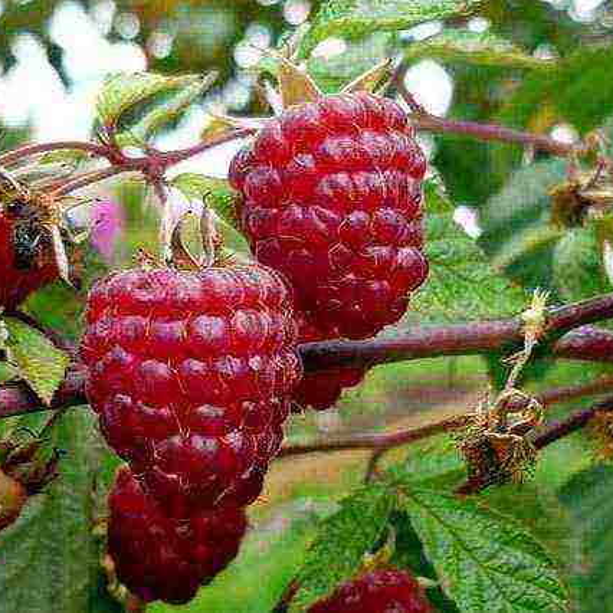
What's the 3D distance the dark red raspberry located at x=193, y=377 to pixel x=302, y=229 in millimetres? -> roughly 23 millimetres
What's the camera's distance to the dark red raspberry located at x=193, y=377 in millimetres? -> roughly 186 millimetres
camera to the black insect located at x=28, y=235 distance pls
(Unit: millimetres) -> roughly 195 millimetres
